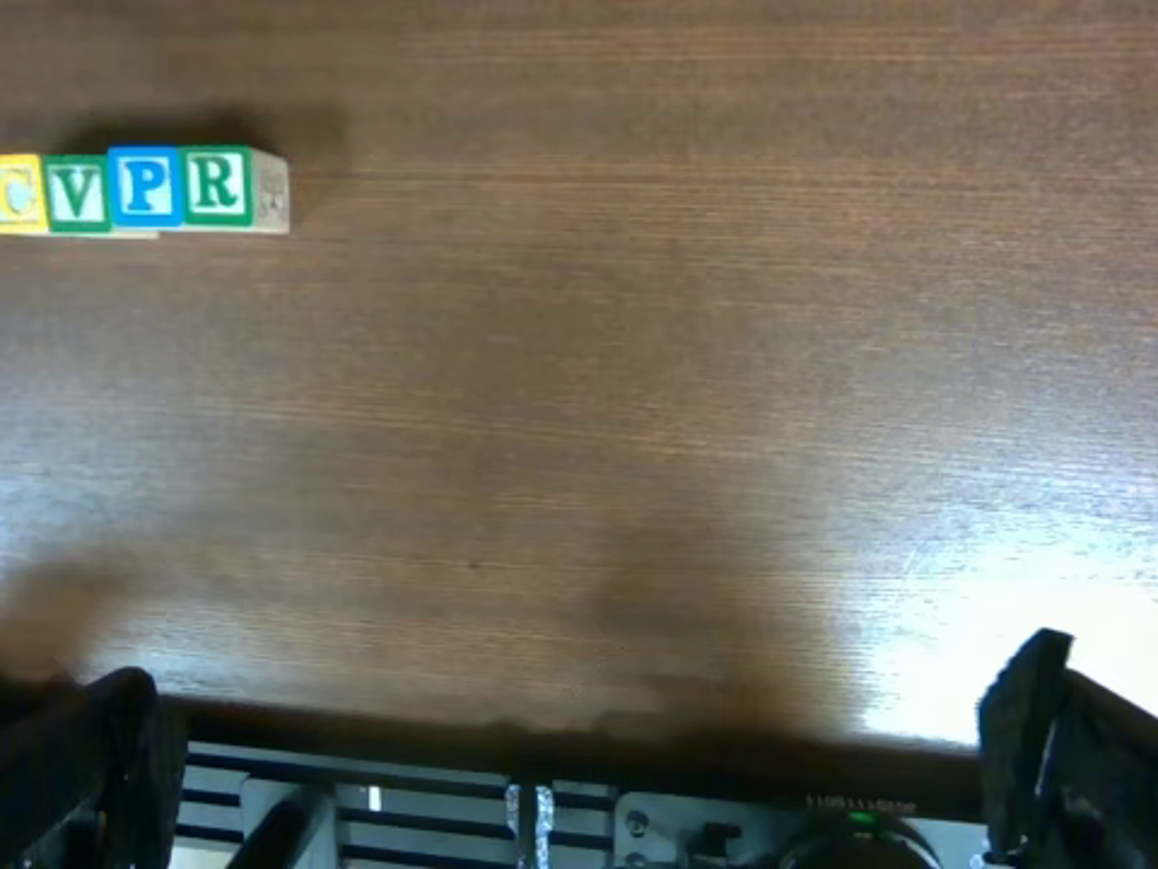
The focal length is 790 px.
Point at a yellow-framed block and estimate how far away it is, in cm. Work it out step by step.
Location: (8, 172)
Opposite edges: (10, 155), (10, 232)
Size in the image = 232 − 155 = 77 px
True size ≈ 3.1 cm
Distance from the camera = focal length × true size ÷ size in the image = 790 × 3.1 ÷ 77 = 31.8 cm
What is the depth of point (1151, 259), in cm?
28.6
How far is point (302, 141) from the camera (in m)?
0.329
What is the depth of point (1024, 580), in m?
0.313
